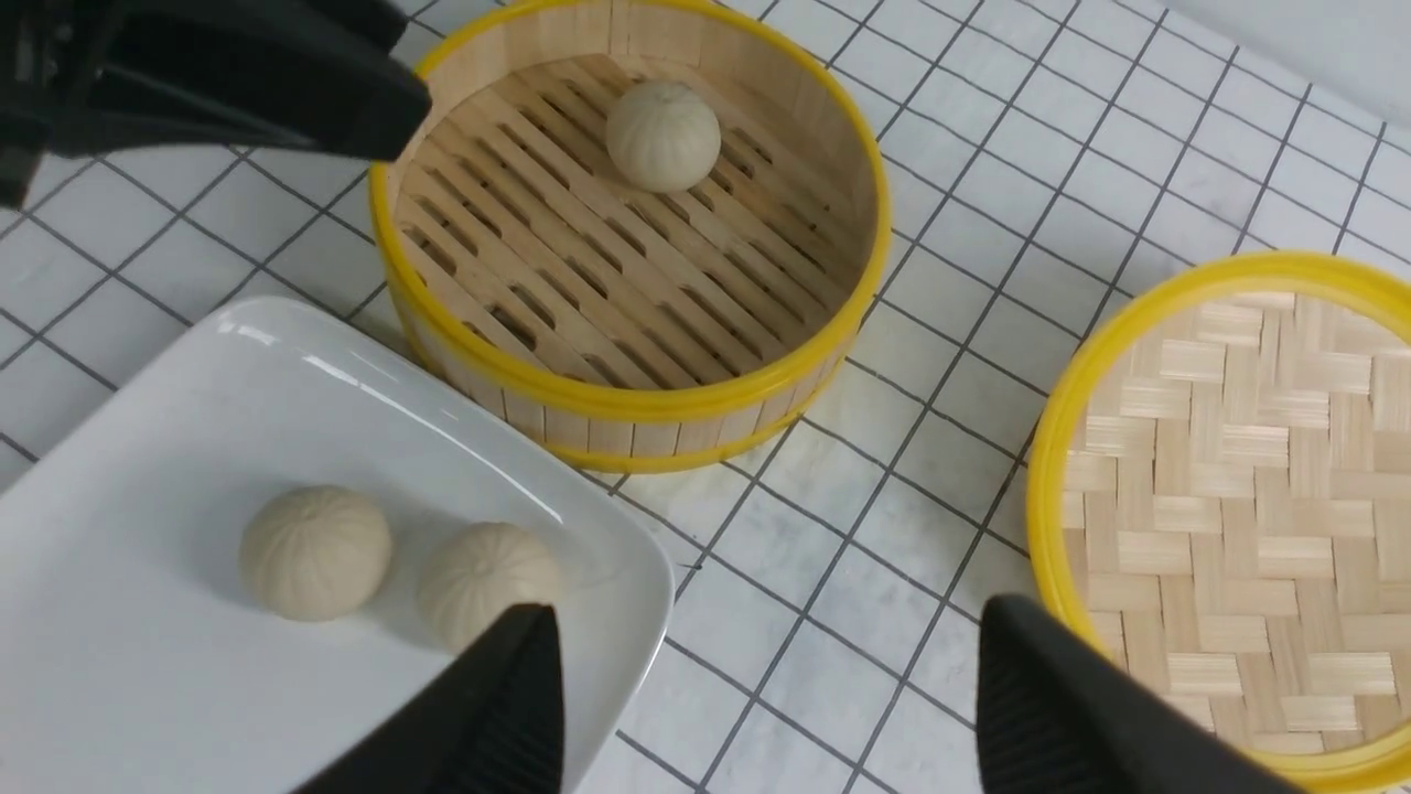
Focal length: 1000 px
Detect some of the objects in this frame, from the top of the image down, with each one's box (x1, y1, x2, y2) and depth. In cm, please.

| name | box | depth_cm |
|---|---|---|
| bamboo steamer basket | [370, 0, 890, 472] | 43.7 |
| bamboo steamer basket | [1027, 253, 1411, 792] | 42.9 |
| white tray | [0, 299, 672, 794] | 37.3 |

